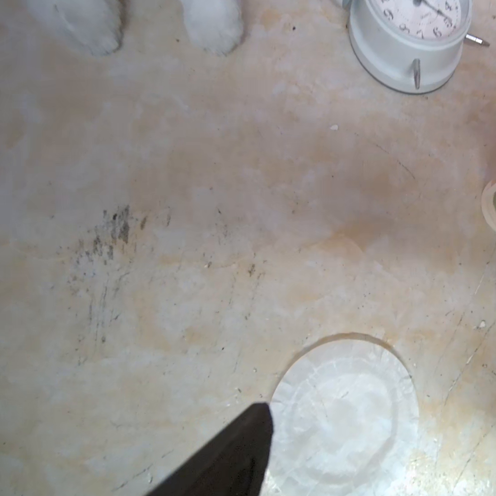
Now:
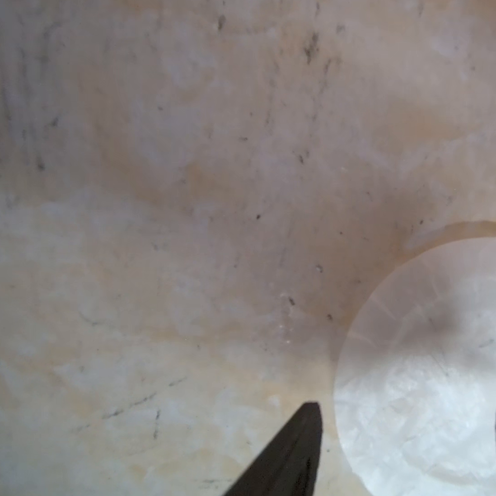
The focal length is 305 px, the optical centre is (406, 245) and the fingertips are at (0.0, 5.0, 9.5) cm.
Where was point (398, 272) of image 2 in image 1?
[295, 364]
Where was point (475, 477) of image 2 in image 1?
[348, 476]
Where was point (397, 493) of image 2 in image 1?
out of view
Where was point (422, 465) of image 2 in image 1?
[316, 475]
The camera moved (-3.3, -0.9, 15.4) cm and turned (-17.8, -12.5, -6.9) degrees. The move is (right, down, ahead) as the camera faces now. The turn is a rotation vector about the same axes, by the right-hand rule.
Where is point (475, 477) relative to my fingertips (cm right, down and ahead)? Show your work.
In image 1: (348, 476)
Lens distortion: small
Corrected for the turn = (348, 476) rotated by (17.8, 12.5, 6.9) degrees = (402, 346)
Parallax in y = 346 - 477 = -131 px
Pixels from centre = 346 - 245 = 101 px
Depth = (focal length * move down - pixels from centre * move ahead) / parallax = (305 * (-0.9) - 101 * 15.4) / (-131) = (-274.5 - 1555.4) / (-131) = -1829.9 / (-131) = 14.0 cm
Right of the camera ~ 3.2 cm
Down from the camera ~ 10.0 cm
Offset = (right, down, depth) - fingertips = (3.2, 10.0, 14.0) - (0.0, 5.0, 9.5) = (3.2, 5.0, 4.5) cm
Would closing now pinch that exact spot? no
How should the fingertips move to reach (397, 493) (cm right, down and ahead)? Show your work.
In image 1: out of view, so can't triangulate
Depth ~ 13.3 cm
Right of the camera ~ -0.4 cm
Down from the camera ~ 10.1 cm
Offset = (right, down, depth) - fingertips = (-0.4, 10.1, 13.3) - (0.0, 5.0, 9.5) = (-0.4, 5.1, 3.8) cm
Would closing now pinch that exact spot? no
